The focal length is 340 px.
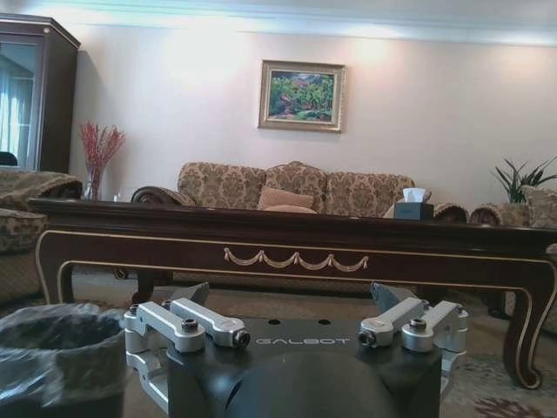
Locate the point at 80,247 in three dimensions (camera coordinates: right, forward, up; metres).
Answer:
(-0.624, 1.093, -0.116)

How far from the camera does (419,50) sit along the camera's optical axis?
3296mm

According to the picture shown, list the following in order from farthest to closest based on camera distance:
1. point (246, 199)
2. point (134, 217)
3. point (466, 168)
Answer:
point (466, 168) → point (246, 199) → point (134, 217)

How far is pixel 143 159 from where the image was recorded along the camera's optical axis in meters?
3.289

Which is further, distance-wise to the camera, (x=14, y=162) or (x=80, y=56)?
(x=80, y=56)

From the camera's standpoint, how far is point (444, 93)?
3273 millimetres

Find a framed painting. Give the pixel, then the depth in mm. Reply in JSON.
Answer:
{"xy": [302, 97], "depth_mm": 3282}

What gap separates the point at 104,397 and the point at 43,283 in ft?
2.321

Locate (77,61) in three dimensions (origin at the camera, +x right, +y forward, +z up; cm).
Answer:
(-193.1, 332.9, 148.3)

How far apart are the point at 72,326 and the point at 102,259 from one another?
0.420 m

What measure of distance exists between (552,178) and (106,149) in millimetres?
4043

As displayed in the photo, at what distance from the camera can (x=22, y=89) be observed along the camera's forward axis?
9.706 ft

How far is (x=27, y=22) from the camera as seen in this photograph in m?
2.890

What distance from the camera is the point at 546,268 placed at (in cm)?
108.2

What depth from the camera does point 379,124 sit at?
327.1cm

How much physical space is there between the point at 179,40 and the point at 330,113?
1643 mm

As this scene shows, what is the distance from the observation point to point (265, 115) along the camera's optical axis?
3285 mm

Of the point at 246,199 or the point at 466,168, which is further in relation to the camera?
the point at 466,168
